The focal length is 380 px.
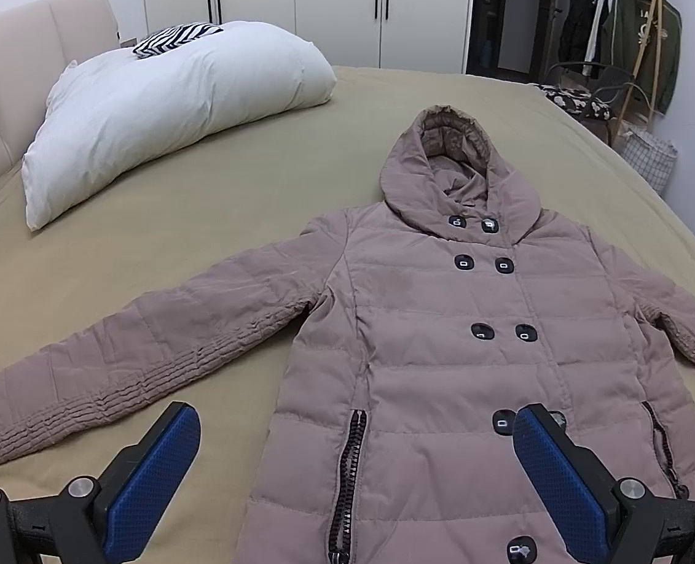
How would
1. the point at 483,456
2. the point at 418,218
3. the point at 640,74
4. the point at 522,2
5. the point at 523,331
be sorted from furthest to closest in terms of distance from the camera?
the point at 522,2, the point at 640,74, the point at 418,218, the point at 523,331, the point at 483,456

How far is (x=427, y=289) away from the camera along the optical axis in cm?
44.8

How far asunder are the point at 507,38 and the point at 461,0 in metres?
2.66

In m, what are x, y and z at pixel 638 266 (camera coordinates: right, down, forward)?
(0.454, -0.032, 0.461)

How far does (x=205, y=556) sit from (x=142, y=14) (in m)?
2.62

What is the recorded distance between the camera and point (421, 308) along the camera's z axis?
0.43 m

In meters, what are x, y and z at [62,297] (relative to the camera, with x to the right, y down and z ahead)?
(-0.502, 0.019, 0.524)

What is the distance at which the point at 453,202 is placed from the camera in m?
0.58

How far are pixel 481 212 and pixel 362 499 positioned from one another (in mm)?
466

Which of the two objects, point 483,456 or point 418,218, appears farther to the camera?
point 418,218

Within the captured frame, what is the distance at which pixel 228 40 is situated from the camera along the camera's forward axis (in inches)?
33.50

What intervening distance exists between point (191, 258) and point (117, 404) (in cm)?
28.0

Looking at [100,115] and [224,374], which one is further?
[100,115]

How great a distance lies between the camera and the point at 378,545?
0.24 m

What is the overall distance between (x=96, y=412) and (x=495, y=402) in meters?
0.45

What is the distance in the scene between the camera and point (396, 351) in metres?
0.39

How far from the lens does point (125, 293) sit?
1.737 ft

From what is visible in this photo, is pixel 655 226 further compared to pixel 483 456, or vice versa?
pixel 655 226

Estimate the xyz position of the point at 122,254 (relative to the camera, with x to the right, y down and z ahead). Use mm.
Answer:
(-410, -55, 598)

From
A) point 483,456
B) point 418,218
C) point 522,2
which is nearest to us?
point 483,456

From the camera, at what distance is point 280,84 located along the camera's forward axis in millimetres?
886

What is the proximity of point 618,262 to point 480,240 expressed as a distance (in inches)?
9.06

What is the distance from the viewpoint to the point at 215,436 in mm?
343
